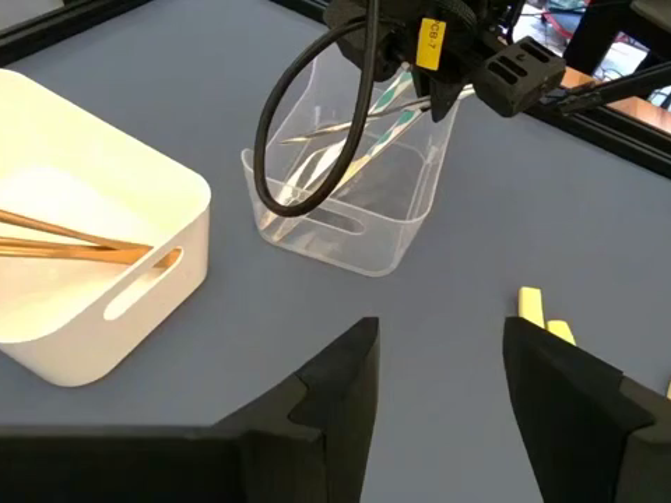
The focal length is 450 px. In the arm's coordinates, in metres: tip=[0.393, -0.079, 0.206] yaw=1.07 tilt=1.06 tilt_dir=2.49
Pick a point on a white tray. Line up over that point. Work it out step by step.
White tray: pixel (45, 162)
Going straight down, the gripper lands: below the picture
Gap right in the picture ≈ -0.245 m
Gap up in the picture ≈ 0.226 m
Picture right, in the arm's axes = (cos(yaw), sin(yaw)) = (cos(1.07), sin(1.07)) = (0.480, 0.877)
Picture up, in the arm's axes = (-sin(yaw), cos(yaw)) = (-0.877, 0.480)
Move = gap right × picture right + gap up × picture up = -0.245 × (0.480, 0.877) + 0.226 × (-0.877, 0.480) = (-0.316, -0.106) m
Target = tip + move = (0.393, -0.079) + (-0.316, -0.106) = (0.077, -0.185) m
Distance to move = √((-0.316)² + (-0.106)²) = 0.333 m
Already lined up (within 0.02 m)? 0.333 ≥ 0.02, so no
